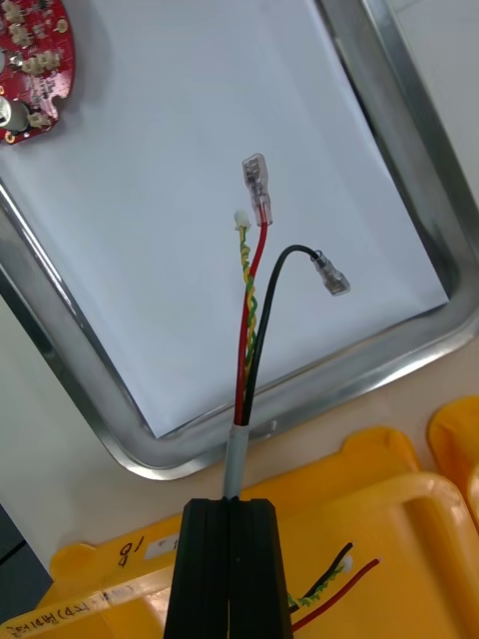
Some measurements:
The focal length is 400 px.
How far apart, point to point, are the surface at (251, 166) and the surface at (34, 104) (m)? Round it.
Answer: 0.13 m
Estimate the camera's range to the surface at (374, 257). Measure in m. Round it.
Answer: 0.24 m
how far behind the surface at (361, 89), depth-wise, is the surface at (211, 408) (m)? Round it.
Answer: 0.05 m
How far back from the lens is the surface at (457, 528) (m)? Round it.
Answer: 0.21 m
